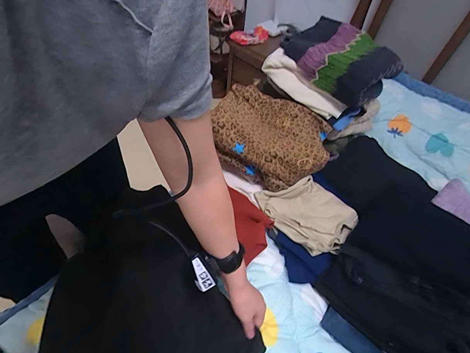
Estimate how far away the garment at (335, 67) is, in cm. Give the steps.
Edge pixels: (287, 37), (377, 97)
Actual size ≈ 30.1 cm
Size in the image = √((377 - 287)² + (97 - 37)²) = 108 px
Focal length ≈ 270 px
Distance = focal length × actual size / size in the image = 270 × 30.1 / 108 = 75.2 cm
